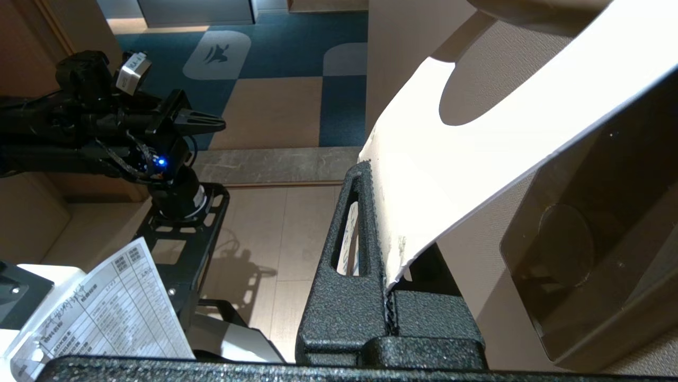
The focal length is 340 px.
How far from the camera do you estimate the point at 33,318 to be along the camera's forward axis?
28.9 centimetres

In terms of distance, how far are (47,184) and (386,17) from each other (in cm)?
142.5

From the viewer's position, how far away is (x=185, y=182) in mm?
608

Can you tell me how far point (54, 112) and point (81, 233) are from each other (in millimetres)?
1047

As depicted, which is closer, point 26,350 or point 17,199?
point 26,350

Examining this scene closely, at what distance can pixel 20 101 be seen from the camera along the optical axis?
0.530 meters

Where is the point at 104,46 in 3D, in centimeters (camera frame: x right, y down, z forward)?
(-79.9, -49.5, 115.3)

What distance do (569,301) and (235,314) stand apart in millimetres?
832

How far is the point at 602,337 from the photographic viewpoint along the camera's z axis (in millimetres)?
130

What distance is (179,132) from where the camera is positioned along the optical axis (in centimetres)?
53.1

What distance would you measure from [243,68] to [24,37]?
1.417 m

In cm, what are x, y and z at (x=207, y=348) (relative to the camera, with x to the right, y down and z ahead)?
(-29.5, 34.9, 76.1)

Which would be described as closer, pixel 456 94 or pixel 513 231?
pixel 513 231

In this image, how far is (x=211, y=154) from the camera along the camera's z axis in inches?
63.66

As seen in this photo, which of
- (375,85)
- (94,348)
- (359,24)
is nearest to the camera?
(94,348)

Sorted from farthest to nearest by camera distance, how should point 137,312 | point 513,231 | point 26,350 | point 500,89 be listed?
point 137,312 > point 26,350 > point 500,89 > point 513,231

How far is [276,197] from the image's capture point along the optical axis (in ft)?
4.653

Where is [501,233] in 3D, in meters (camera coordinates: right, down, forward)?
(0.115, 0.029, 0.242)

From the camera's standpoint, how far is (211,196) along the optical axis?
2.240ft

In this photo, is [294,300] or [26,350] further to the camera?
[294,300]

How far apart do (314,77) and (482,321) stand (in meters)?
2.026

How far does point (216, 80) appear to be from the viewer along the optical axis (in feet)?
7.129
